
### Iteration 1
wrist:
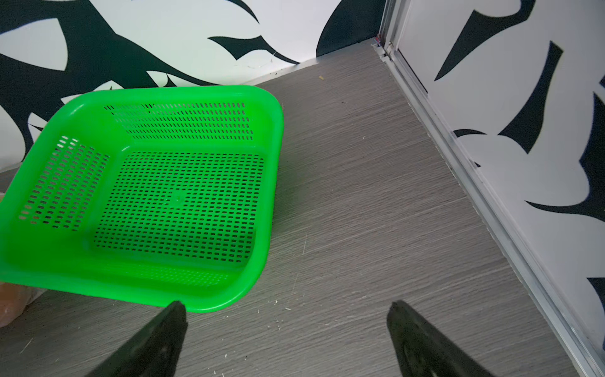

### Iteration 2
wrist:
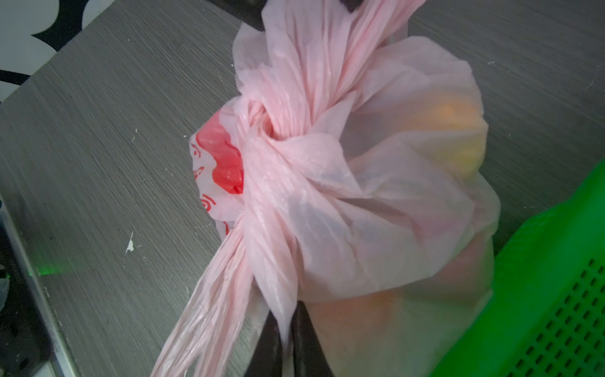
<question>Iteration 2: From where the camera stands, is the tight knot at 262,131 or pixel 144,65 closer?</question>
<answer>the tight knot at 262,131</answer>

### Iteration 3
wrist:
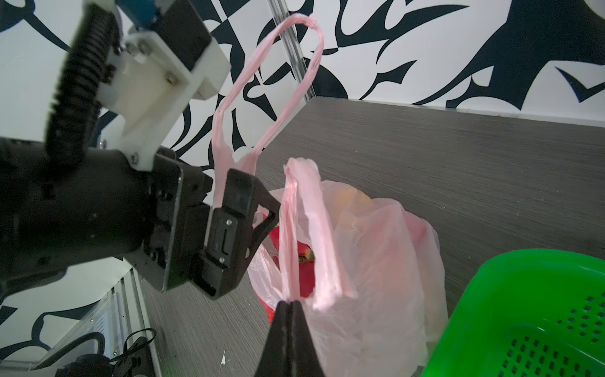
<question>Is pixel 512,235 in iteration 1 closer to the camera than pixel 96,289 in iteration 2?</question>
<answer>no</answer>
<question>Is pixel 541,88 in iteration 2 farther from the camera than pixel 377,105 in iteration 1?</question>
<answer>no</answer>

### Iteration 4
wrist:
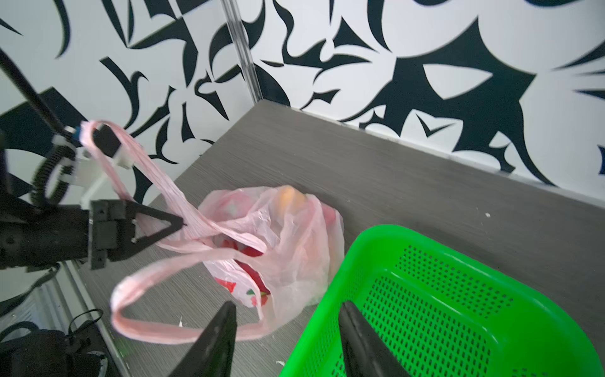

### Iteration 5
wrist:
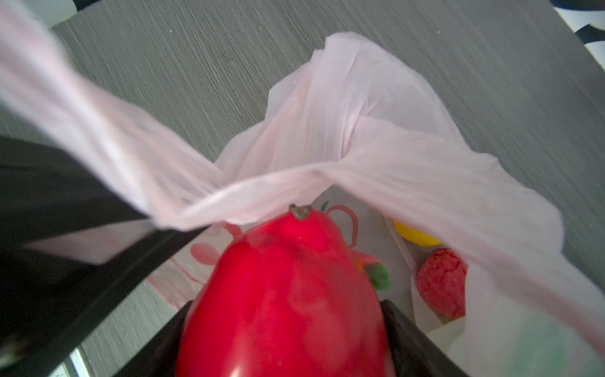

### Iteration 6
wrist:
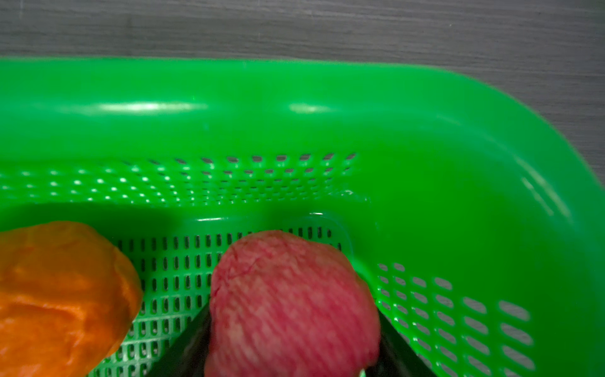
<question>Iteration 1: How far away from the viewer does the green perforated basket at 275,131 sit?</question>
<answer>28 cm</answer>
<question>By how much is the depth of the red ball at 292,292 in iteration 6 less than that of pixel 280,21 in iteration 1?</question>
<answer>33 cm</answer>
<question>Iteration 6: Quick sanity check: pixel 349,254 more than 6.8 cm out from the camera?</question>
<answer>yes</answer>
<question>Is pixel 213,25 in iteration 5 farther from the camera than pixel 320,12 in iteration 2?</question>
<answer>yes</answer>
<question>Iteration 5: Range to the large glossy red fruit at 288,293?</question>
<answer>7 cm</answer>
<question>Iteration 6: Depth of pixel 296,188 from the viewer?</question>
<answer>10 cm</answer>
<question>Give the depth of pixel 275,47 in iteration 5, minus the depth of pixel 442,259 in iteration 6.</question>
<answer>19 cm</answer>
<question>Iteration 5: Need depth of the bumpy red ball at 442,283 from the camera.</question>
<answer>21 cm</answer>
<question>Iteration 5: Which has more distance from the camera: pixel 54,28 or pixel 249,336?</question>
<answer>pixel 54,28</answer>
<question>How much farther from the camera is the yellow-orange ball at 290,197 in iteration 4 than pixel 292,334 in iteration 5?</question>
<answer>36 cm</answer>
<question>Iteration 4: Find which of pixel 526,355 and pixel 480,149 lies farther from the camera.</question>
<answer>pixel 480,149</answer>
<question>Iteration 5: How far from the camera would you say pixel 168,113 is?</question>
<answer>26 cm</answer>
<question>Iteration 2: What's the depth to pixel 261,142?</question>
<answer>8 cm</answer>
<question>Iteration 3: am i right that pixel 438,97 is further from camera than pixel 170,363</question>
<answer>yes</answer>
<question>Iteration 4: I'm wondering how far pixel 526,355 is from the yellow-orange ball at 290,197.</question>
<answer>39 cm</answer>
